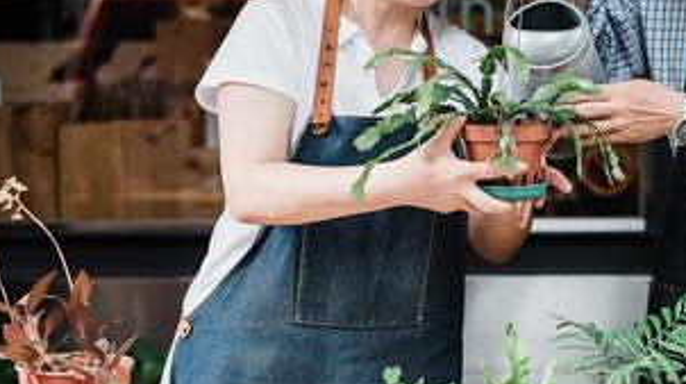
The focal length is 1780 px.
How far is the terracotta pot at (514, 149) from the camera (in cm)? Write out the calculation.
Edges: (461, 134), (553, 134)
Actual size ≈ 12.2 cm
Size in the image = 553 − 461 = 92 px
Depth = focal length × actual size / size in the image = 1780 × 12.2 / 92 = 236.0 cm
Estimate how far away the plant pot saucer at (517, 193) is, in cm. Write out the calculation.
Edges: (479, 188), (548, 187)
Actual size ≈ 9.1 cm
Size in the image = √((548 − 479)² + (188 − 187)²) = 69 px
Depth = focal length × actual size / size in the image = 1780 × 9.1 / 69 = 234.8 cm
